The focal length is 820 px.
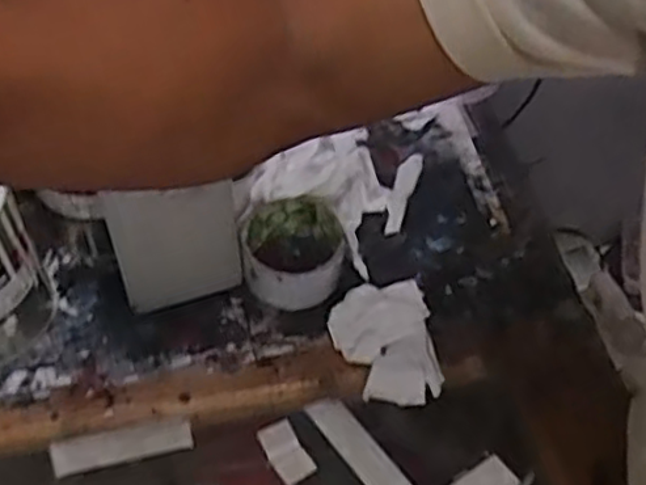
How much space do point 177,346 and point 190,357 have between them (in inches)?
0.58

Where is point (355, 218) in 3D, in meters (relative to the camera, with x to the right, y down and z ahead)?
(0.029, -0.022, 0.750)

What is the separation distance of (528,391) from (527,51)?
385 millimetres

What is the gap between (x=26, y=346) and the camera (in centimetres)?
64.8

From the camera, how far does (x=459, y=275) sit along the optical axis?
2.311 ft

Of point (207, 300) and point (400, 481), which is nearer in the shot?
point (400, 481)

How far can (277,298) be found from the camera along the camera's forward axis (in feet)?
2.204

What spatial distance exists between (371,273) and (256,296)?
10.1 cm

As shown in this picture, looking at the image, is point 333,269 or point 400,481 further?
point 333,269

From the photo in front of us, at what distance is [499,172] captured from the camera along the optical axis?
30.67 inches

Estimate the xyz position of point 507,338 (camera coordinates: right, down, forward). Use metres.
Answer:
(0.149, 0.078, 0.666)

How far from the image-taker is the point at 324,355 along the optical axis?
650 millimetres

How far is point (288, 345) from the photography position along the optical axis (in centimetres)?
65.6

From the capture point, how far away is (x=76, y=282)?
2.291 ft

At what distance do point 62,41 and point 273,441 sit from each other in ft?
1.363

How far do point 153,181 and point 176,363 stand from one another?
346 millimetres

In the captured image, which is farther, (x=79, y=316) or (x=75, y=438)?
(x=79, y=316)

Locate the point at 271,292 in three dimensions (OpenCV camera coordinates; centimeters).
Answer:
(-4.3, 4.2, 67.2)

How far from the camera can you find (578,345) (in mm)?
659

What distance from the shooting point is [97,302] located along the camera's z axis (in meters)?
0.688

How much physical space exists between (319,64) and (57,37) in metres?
0.107
